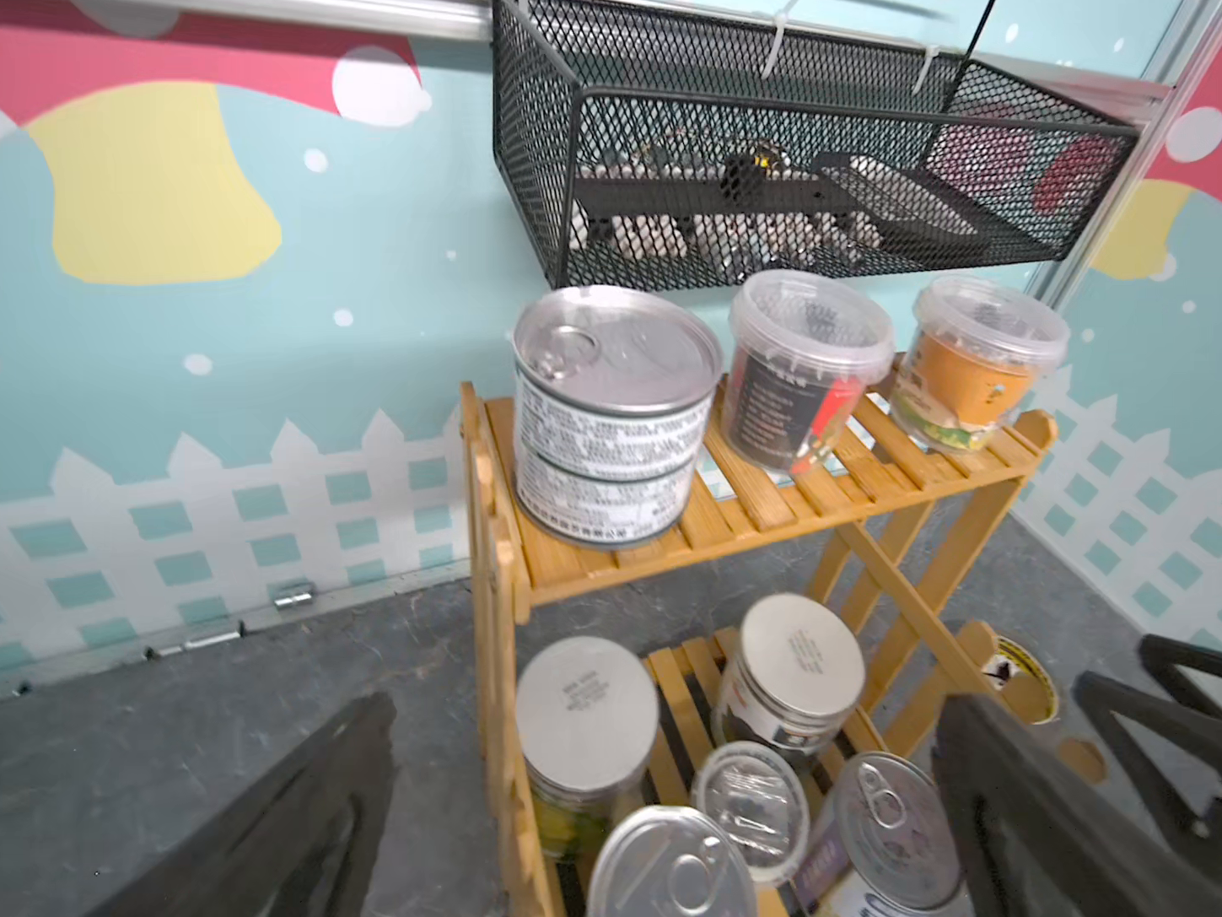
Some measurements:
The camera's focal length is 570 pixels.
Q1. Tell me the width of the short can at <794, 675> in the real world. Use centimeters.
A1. I'd put it at 8.2 centimeters.

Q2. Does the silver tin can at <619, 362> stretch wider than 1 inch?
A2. Yes

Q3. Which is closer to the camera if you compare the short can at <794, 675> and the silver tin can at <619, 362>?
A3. The silver tin can, by the look of it.

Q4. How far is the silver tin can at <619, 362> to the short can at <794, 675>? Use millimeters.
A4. It comes to 262 millimeters.

